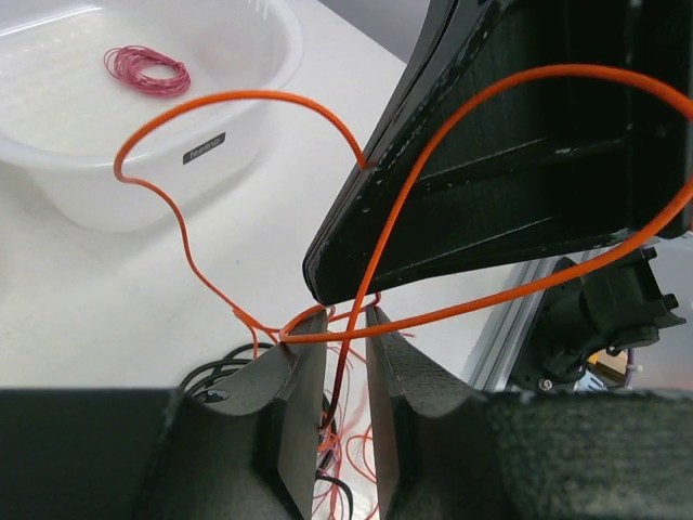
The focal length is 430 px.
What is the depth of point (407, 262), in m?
0.11
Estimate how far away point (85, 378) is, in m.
0.35
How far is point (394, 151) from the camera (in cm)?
9.9
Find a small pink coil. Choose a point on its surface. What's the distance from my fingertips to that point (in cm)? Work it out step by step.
Where the fingertips would meet: at (344, 315), depth ~ 14.9 cm
Small pink coil: at (174, 81), depth ~ 49.2 cm
Ahead = object depth - fingertip depth = 49.2 - 14.9 = 34.3 cm
Right of the fingertips ~ -20.2 cm
Down from the fingertips ~ -23.3 cm
Distance = sqrt(ahead**2 + right**2 + down**2) = sqrt(34.3**2 + (-20.2)**2 + (-23.3)**2) = 46.1 cm
